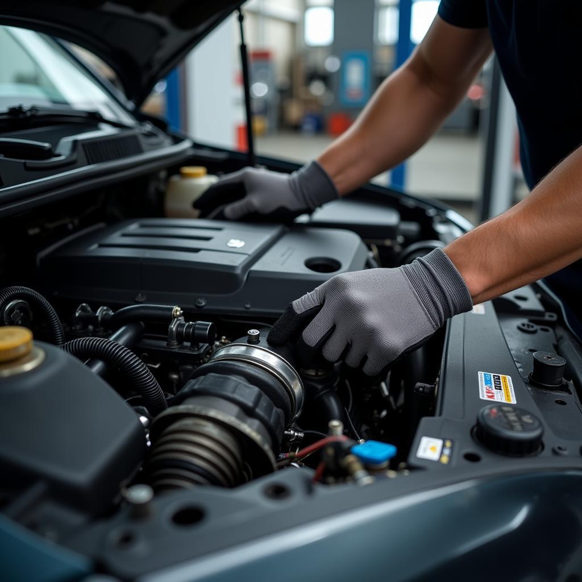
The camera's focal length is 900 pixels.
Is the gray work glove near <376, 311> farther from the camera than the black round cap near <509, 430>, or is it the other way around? the gray work glove
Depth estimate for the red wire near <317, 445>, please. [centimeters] 92.4 centimeters
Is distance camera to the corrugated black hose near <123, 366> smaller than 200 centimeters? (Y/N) Y
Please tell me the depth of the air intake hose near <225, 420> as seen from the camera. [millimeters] 906 millimeters
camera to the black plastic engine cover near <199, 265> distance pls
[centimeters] 122.0 centimeters
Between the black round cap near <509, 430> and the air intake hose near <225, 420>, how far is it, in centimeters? 28.3 centimeters
